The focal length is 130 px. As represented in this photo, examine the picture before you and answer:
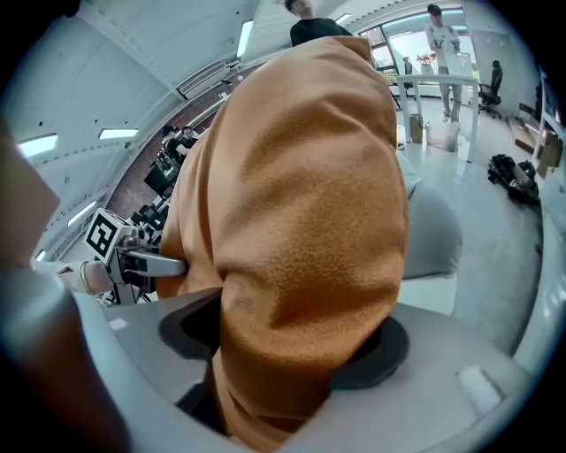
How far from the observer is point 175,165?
147.4 cm

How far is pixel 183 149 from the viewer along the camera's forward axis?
1.449 metres

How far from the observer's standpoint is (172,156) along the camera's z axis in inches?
55.94

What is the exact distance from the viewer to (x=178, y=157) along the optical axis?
1.460 m
